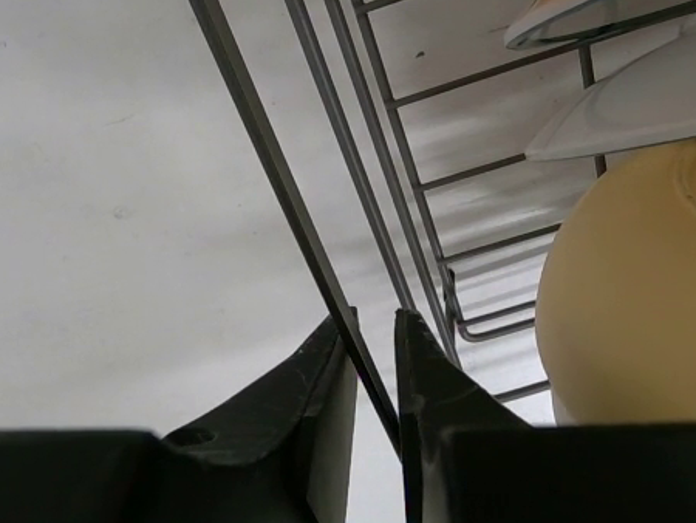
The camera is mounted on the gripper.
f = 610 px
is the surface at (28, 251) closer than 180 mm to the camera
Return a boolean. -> False
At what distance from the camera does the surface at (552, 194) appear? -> ~217 mm.
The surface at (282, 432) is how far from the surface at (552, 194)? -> ~172 mm.
